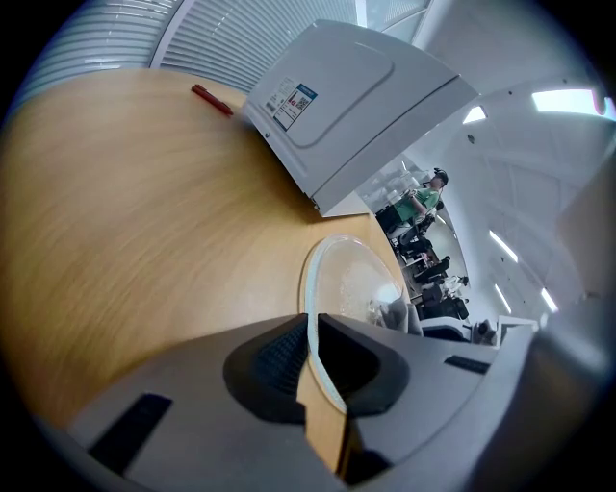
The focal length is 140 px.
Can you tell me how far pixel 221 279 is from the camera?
0.09 meters

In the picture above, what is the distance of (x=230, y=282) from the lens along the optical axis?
9.3 cm

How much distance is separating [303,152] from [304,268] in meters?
0.14

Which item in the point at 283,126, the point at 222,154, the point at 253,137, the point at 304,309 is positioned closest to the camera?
the point at 304,309

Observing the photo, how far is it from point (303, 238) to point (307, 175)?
0.267 feet

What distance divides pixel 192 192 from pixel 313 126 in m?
0.16

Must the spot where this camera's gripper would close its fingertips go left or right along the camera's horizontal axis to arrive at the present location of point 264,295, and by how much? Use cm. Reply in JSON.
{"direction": "left", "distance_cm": 4.3}

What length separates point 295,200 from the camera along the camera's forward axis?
0.669ft

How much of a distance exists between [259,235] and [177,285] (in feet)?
0.26

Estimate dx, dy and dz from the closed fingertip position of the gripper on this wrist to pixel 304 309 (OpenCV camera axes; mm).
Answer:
(-12, 5, 14)

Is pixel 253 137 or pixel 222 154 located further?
pixel 253 137

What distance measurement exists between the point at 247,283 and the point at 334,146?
0.547 feet

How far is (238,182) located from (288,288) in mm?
125

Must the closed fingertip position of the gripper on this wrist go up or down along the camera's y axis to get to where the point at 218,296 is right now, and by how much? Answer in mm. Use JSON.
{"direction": "up", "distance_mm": 20}

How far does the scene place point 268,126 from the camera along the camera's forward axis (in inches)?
7.34

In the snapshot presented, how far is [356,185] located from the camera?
147 mm

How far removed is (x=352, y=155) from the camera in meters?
0.14

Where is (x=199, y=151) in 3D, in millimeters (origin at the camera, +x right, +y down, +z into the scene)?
(-124, -107, 123)

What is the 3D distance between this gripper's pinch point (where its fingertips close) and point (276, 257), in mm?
62

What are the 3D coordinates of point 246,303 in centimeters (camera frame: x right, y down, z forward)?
(-4.4, 4.1, 9.4)

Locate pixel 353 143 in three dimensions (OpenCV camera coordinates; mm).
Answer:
(48, -111, 134)

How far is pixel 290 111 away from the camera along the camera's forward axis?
0.16 meters

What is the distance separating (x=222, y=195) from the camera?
0.399 ft

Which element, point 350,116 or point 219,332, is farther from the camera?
point 350,116

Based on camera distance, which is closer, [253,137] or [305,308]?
[305,308]

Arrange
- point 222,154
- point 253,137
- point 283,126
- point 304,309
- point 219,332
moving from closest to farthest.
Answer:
point 219,332
point 304,309
point 222,154
point 283,126
point 253,137

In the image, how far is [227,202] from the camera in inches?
4.82
